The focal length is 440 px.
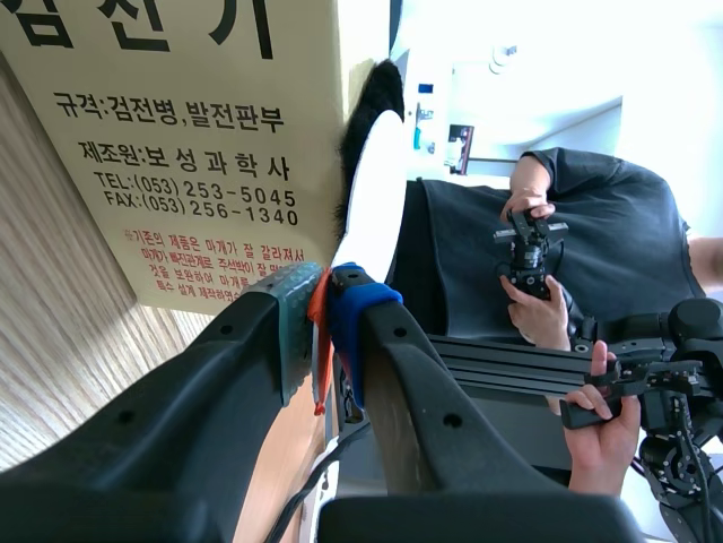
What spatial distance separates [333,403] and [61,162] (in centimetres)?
67.8

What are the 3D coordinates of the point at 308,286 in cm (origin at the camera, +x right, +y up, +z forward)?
(-1.3, -0.4, 9.9)

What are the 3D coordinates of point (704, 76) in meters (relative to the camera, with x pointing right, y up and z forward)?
(1.659, 0.951, 2.149)

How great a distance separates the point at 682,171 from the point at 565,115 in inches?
27.12

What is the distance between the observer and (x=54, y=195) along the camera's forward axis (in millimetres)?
150

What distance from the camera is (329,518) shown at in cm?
4.1

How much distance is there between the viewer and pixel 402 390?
0.07 metres

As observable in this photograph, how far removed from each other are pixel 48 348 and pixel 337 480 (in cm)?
69.2

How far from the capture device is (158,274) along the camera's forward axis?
181 millimetres

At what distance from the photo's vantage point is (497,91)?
2.49 meters

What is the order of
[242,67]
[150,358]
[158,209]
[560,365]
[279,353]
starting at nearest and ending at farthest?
[279,353] < [242,67] < [158,209] < [150,358] < [560,365]

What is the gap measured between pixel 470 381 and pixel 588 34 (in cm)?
221.3

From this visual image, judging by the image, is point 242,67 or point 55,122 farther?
point 55,122

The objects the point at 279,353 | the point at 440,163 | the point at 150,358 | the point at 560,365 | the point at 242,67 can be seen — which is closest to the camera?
the point at 279,353

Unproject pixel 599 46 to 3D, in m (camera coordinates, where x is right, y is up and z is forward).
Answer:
(1.179, 1.133, 2.224)

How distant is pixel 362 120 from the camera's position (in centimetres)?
13.1

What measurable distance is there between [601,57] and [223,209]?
104.05 inches

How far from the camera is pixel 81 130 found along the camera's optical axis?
13.6 cm

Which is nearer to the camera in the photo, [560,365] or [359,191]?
[359,191]

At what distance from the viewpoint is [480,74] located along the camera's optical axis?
8.007 feet

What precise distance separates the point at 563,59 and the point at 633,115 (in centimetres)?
46.1

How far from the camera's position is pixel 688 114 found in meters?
2.18
